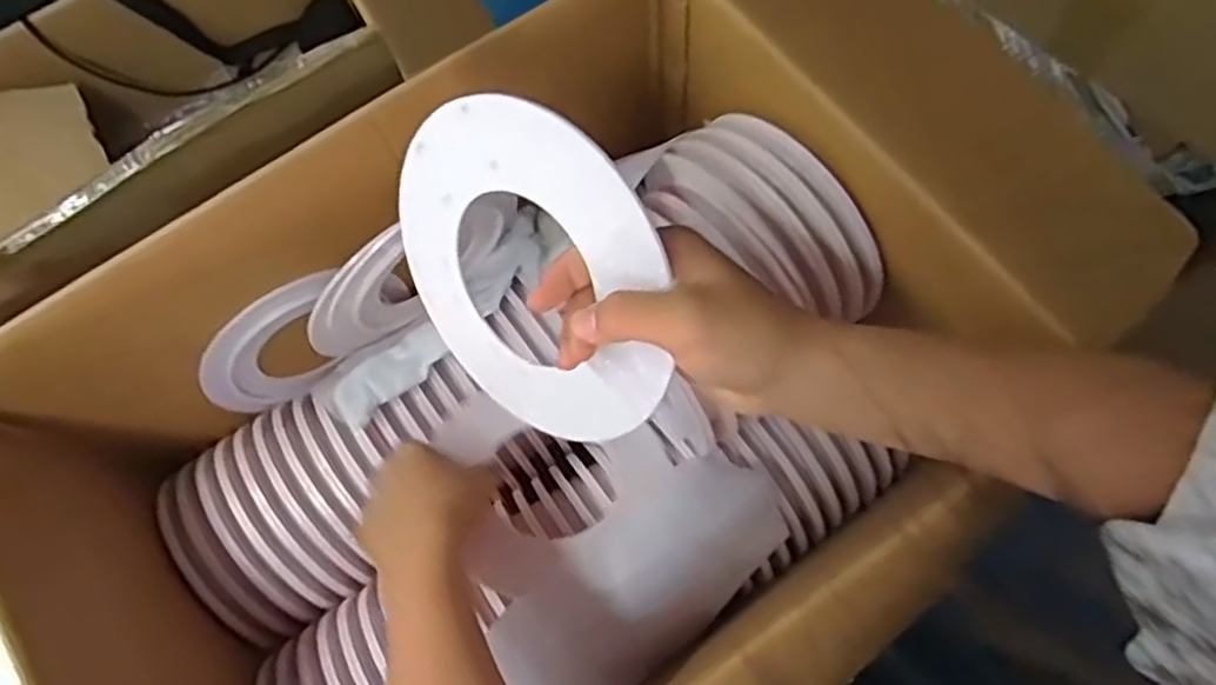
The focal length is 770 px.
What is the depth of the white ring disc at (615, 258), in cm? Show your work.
Endpoints: (436, 108), (644, 422)
Real span ≈ 20.4 cm
Span in the image = √((644 − 436)² + (422 − 108)²) = 377 px
Distance from the camera = focal length × real span / span in the image = 770 × 20.4 / 377 = 41.7 cm
